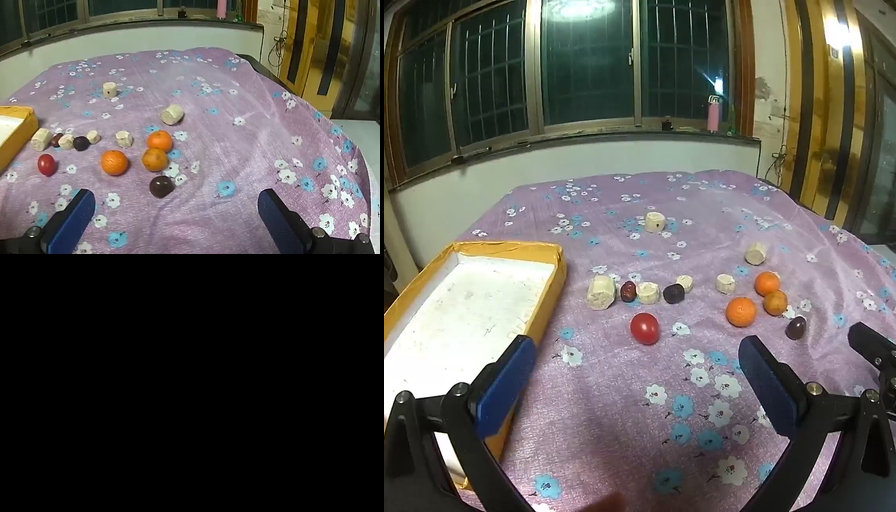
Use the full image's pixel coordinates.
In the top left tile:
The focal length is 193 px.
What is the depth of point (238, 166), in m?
0.232
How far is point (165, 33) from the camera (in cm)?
120.9
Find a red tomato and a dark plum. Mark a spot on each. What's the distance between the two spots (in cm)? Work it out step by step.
Red tomato: pixel (46, 164), depth ≈ 22.3 cm
Dark plum: pixel (161, 187), depth ≈ 20.8 cm
Gap in the image plane ≈ 16.4 cm
Depth gap = 22.3 − 20.8 = 1.5 cm
Total distance = √(gap in the image plane² + depth gap²) = √(16.4² + 1.5²) = 16.5 cm
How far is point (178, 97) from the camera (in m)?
0.372
